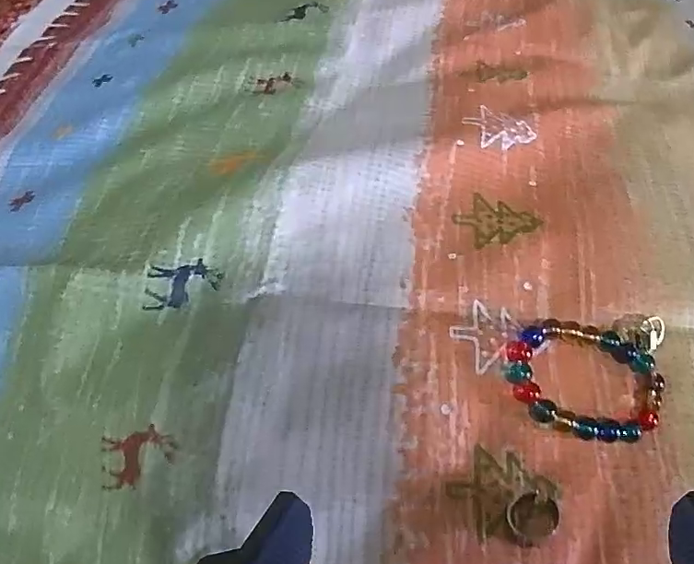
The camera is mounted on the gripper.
Which is the more faraway one, the point at x=614, y=470 or the point at x=661, y=146? -> The point at x=661, y=146.
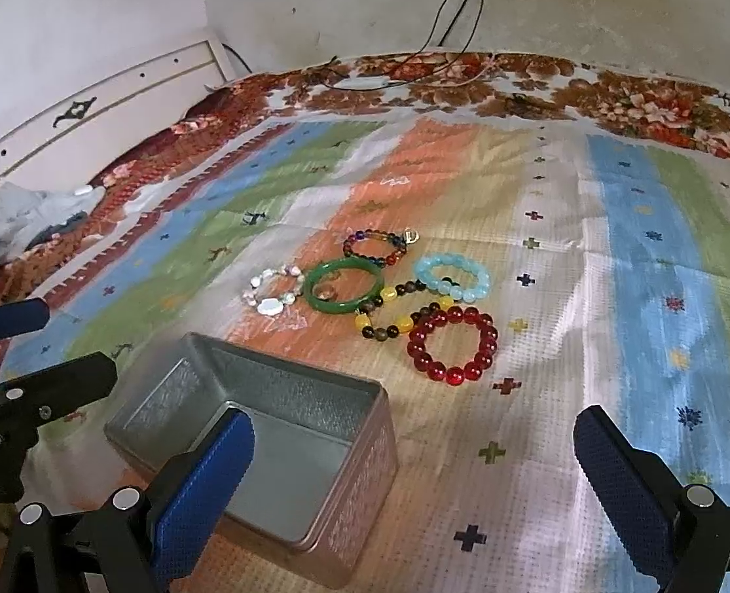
Which is the more faraway one, the point at x=172, y=429 or the point at x=628, y=297? -> The point at x=628, y=297.
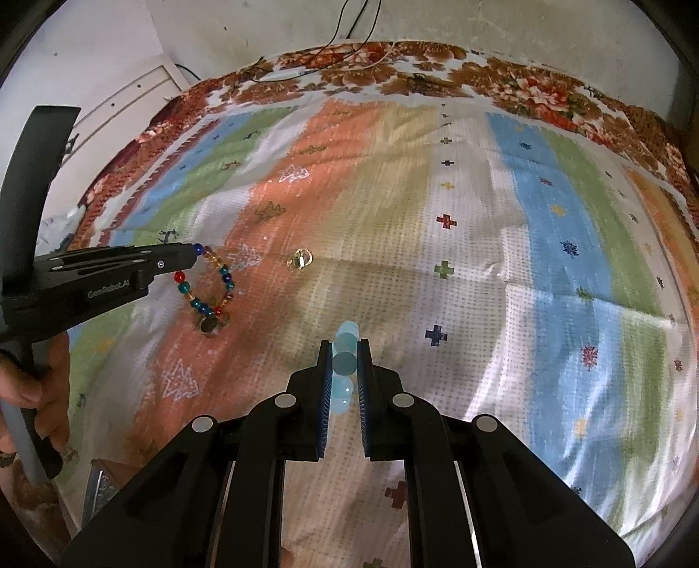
Which is the more faraway one, the point at x=472, y=410 or the point at x=376, y=277? -> The point at x=376, y=277.
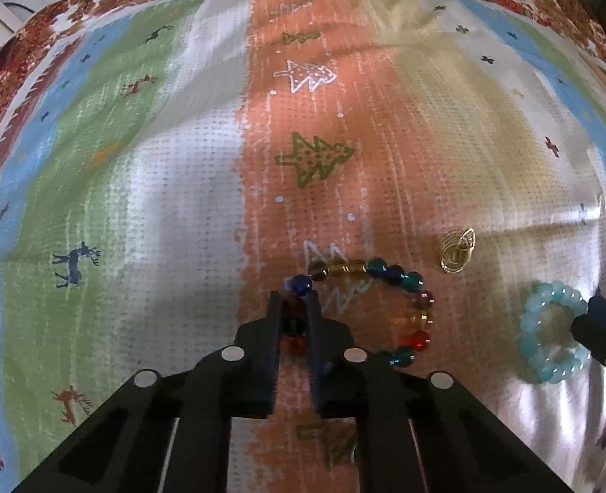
Which is the more faraway one, the point at x=116, y=57 or the point at x=249, y=93? -> The point at x=116, y=57.
